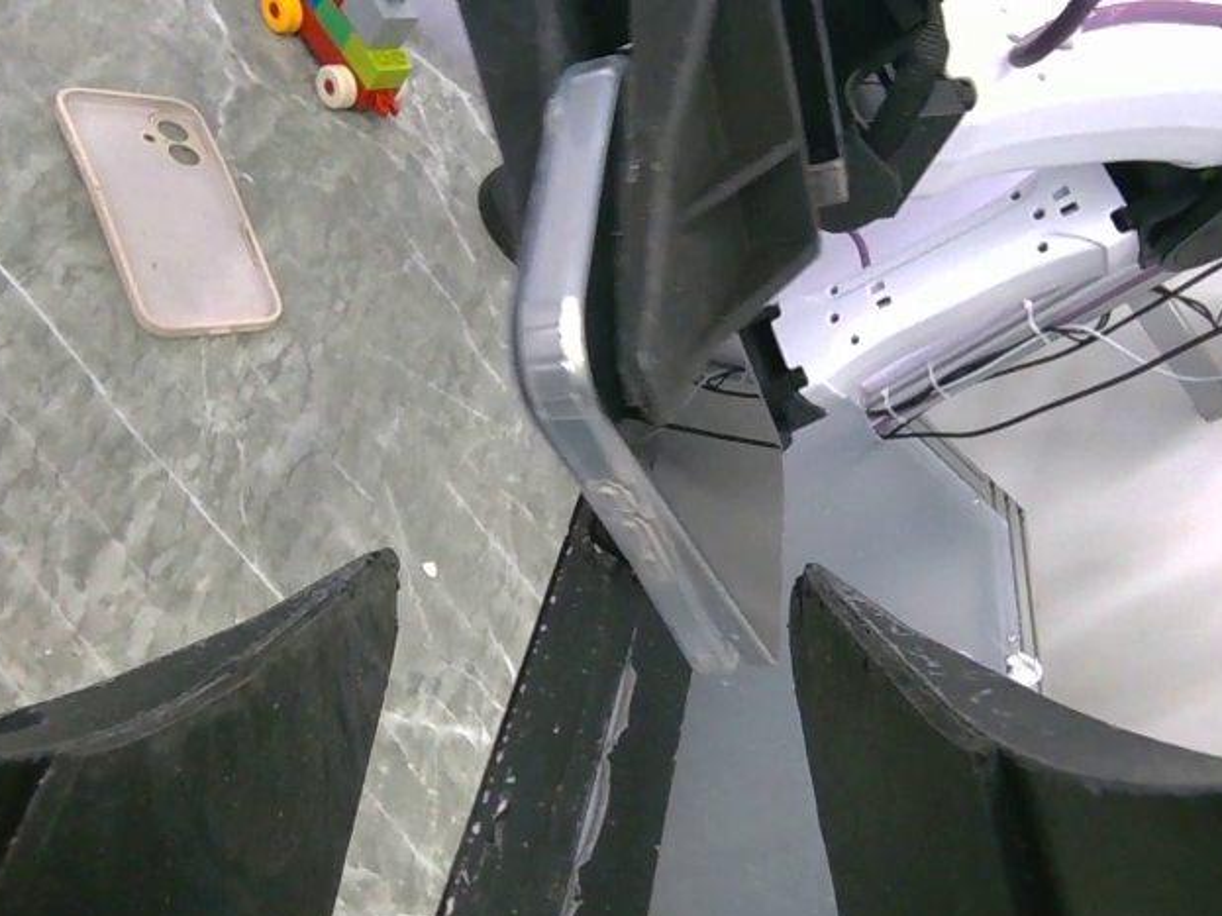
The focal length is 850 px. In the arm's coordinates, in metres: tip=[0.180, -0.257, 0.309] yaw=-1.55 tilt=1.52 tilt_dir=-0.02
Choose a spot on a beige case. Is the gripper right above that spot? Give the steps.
Beige case: at (193, 269)
Going straight down, the gripper lands at: (592, 575)
Gap right in the image: about -0.082 m
Gap up in the image: about 0.281 m
Image right, in the arm's axes = (cos(yaw), sin(yaw)) = (cos(-1.55), sin(-1.55)) = (0.021, -1.000)
Image up, in the arm's axes = (-sin(yaw), cos(yaw)) = (1.000, 0.021)
Move = gap right * image right + gap up * image up = -0.082 * (0.021, -1.000) + 0.281 * (1.000, 0.021) = (0.279, 0.088) m
New position = tip + move = (0.180, -0.257) + (0.279, 0.088) = (0.459, -0.169) m
Distance to move = sqrt(0.279^2 + 0.088^2) = 0.293 m
Lined up (within 0.02 m)? 0.293 >= 0.02, so no
